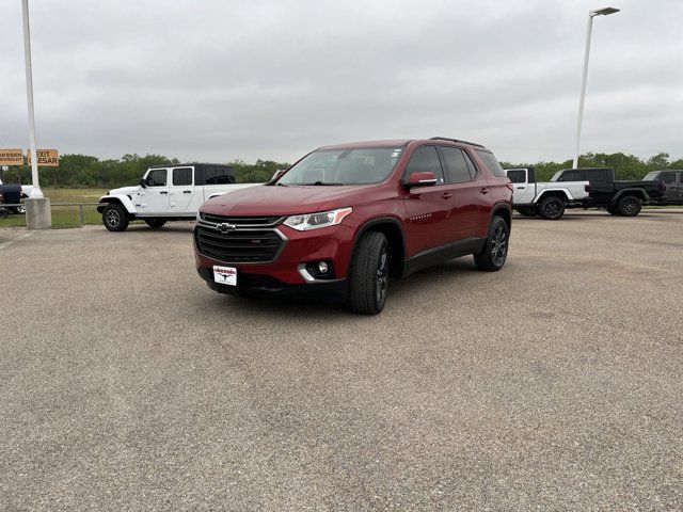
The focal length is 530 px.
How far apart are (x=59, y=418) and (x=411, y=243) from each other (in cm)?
370

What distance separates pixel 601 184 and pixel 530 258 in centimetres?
1289

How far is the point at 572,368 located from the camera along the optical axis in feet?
12.5

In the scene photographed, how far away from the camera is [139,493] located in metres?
2.35

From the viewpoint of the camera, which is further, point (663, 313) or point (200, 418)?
point (663, 313)

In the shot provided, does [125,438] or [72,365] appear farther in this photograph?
[72,365]

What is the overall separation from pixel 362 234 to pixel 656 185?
18.6 metres

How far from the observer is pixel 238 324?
498 centimetres

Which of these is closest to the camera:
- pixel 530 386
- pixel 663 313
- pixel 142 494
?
pixel 142 494

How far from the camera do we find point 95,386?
355 cm

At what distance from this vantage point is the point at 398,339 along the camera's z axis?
4.50m

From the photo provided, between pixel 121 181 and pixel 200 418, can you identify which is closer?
pixel 200 418

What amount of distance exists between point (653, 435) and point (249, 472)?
2.14m

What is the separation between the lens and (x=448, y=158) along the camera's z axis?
268 inches

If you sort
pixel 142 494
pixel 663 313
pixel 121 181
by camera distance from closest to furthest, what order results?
pixel 142 494 < pixel 663 313 < pixel 121 181

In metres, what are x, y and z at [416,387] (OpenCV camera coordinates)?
(0.50, 0.87, 3.49)

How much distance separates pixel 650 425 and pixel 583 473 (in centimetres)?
76

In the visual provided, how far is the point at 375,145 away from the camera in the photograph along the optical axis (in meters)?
6.28

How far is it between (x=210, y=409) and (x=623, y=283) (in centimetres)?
583

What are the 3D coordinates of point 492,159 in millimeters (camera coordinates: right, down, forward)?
(2319, -1483, 8133)

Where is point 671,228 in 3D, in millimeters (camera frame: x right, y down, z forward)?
(9361, -771, 15008)

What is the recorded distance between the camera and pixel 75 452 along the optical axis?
2695mm

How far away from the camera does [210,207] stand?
536 cm
